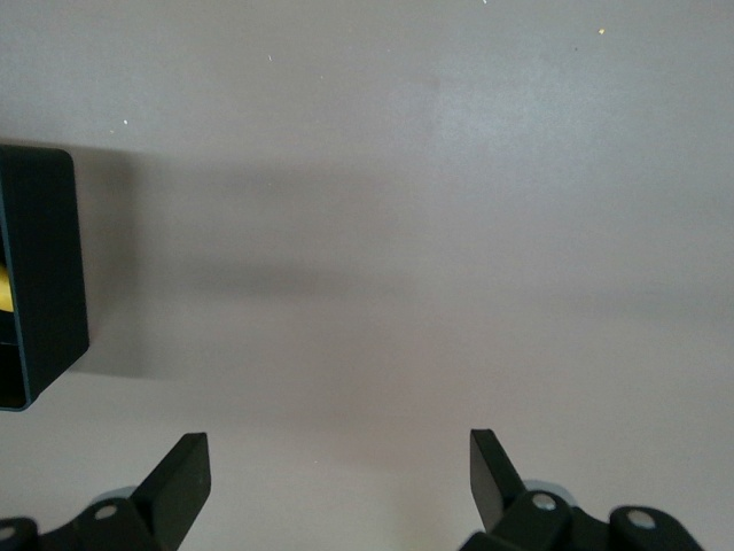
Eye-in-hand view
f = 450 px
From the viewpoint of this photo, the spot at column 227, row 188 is 17.5 in away.
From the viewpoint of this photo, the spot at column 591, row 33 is 15.5 in away.
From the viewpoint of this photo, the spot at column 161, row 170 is 17.4 in away.
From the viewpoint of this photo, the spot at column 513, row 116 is 16.4 in away.
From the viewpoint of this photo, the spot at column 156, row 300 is 18.9 in away.
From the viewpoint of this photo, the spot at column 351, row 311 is 18.8 in away.
